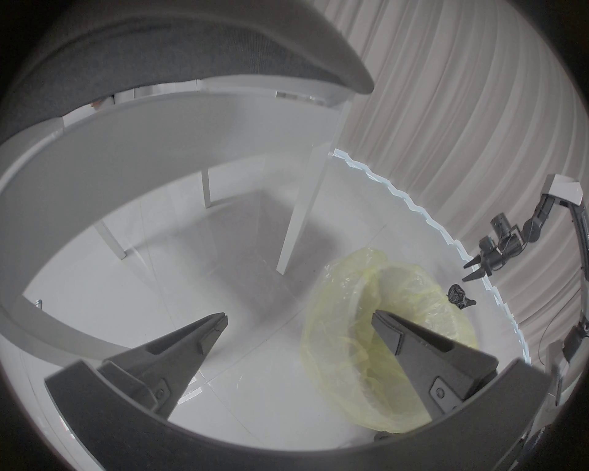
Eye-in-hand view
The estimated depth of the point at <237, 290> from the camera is 38.0 centimeters.
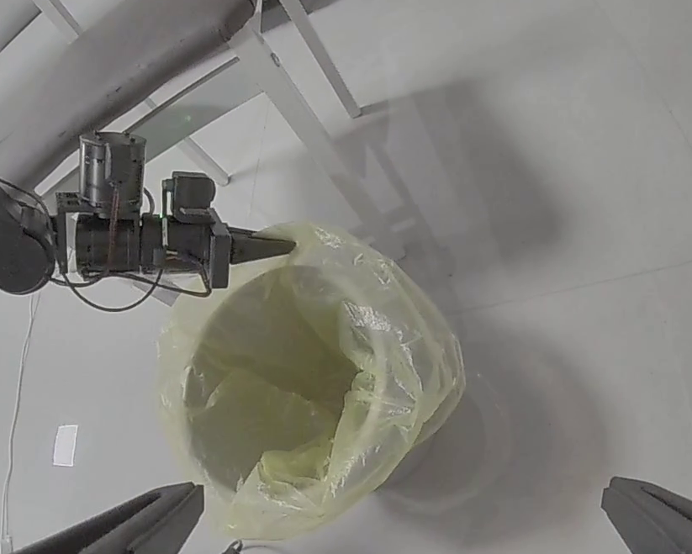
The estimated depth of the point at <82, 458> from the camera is 81.2 centimeters.
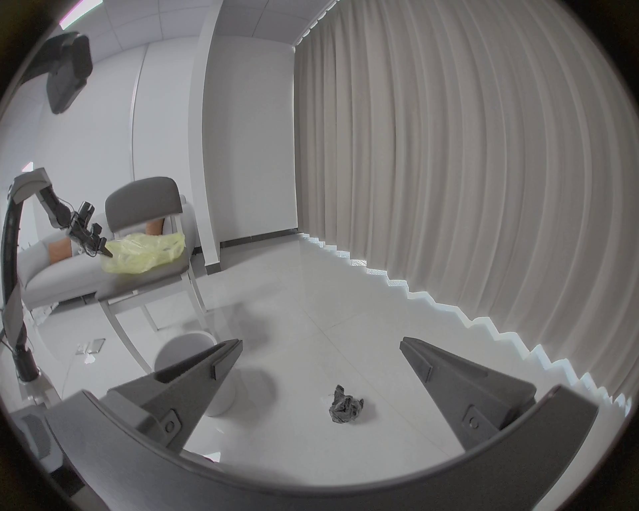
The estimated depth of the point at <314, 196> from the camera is 194.3 centimeters.
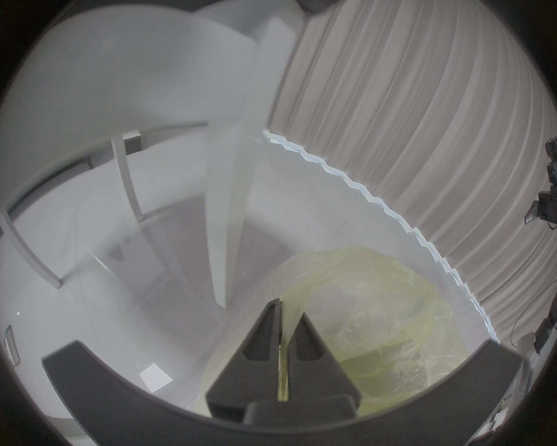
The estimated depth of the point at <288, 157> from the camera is 107.7 centimeters.
